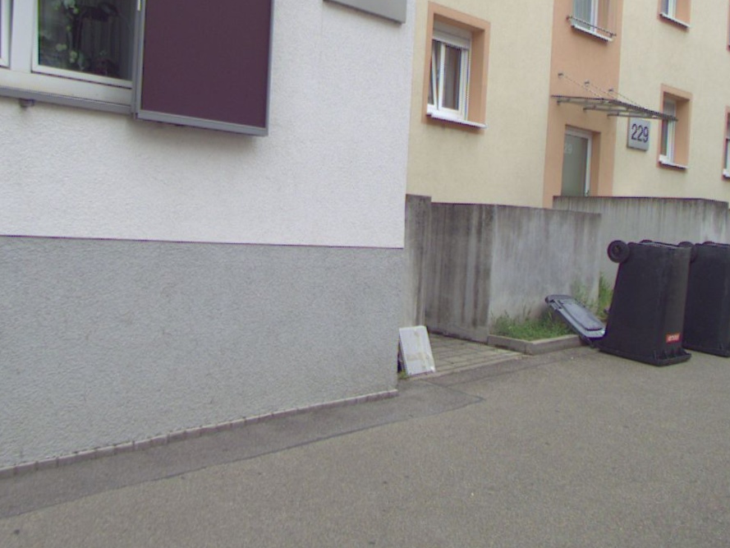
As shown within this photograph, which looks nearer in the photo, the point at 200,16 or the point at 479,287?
the point at 200,16

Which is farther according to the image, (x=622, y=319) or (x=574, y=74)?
(x=574, y=74)

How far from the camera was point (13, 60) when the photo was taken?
387 centimetres

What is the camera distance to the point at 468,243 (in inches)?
311

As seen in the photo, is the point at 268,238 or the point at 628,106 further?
the point at 628,106

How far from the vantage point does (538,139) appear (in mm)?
12478

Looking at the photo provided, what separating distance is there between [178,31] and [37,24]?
93cm

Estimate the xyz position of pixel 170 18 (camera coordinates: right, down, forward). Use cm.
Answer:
(-101, -127, 409)

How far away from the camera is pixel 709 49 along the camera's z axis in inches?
656

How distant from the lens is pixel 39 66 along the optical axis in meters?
3.94

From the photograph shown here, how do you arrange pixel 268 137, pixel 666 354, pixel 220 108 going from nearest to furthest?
pixel 220 108, pixel 268 137, pixel 666 354

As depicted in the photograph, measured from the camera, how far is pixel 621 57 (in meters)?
14.1

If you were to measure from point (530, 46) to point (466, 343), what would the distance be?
19.9ft

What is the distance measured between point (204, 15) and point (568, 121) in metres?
9.79

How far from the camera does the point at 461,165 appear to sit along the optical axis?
11171 mm

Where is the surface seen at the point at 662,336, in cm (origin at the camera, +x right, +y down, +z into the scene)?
(255, 51, 748)

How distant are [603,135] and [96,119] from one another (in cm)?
1135

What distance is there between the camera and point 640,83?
14673 mm

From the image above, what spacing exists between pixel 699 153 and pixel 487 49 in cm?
708

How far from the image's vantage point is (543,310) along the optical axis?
838cm

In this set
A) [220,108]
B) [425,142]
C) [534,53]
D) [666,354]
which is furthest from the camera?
[534,53]

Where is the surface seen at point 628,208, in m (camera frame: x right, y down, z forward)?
(3.43, -0.85, 11.19)

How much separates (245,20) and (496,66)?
25.0ft
